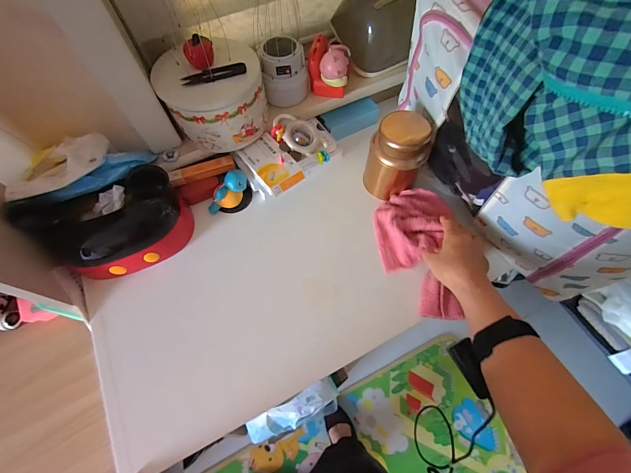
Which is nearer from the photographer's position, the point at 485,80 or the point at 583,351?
the point at 485,80

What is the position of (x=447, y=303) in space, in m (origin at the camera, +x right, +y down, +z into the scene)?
(0.210, 0.107, 0.473)

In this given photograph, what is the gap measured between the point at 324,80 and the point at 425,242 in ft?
1.15

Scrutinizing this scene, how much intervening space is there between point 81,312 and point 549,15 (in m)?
0.65

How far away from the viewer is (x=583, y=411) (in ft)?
0.87

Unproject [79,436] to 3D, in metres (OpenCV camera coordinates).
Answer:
(-0.387, 0.329, 0.490)

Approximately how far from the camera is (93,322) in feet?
1.54

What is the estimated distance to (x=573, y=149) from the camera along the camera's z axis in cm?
25.3

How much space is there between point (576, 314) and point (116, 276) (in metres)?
1.38

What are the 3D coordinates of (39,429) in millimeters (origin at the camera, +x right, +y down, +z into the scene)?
(-457, 320, 494)

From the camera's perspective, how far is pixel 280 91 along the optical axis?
0.55 m

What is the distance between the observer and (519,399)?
29.9 cm

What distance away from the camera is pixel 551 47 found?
0.714 feet

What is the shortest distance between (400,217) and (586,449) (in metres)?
0.36

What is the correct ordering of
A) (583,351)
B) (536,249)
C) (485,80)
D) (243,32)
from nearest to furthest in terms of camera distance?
(485,80)
(536,249)
(243,32)
(583,351)

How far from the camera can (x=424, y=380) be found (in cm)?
118.1

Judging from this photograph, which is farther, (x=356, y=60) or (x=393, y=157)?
(x=356, y=60)

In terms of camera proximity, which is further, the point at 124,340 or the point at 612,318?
the point at 612,318

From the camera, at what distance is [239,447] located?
1066 mm

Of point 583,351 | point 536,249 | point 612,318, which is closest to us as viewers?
point 536,249

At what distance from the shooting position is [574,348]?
1.10 meters

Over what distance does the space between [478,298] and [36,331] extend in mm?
749

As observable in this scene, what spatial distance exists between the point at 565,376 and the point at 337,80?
537 mm
